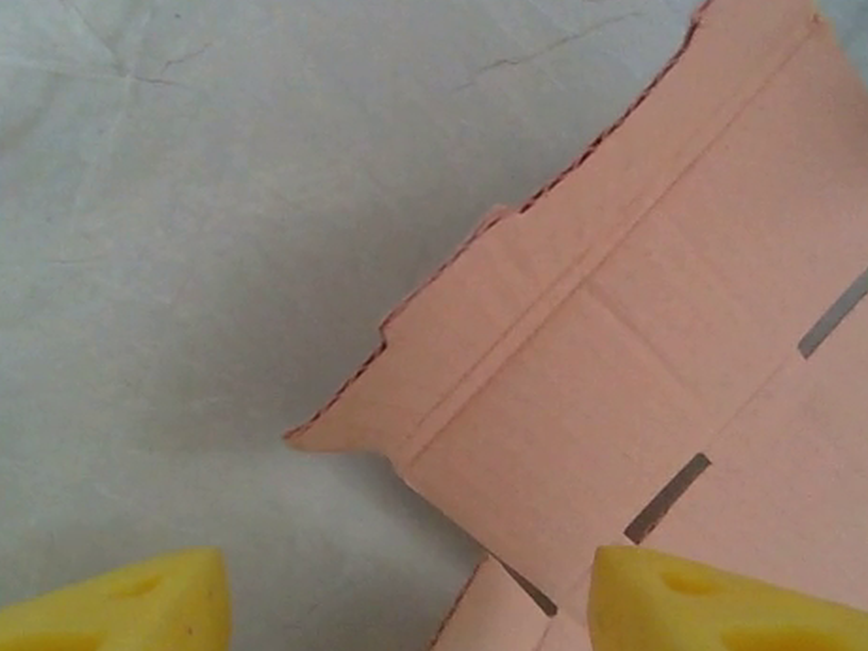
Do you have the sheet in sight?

Yes.

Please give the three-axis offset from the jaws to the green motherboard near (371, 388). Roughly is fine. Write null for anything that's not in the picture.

null

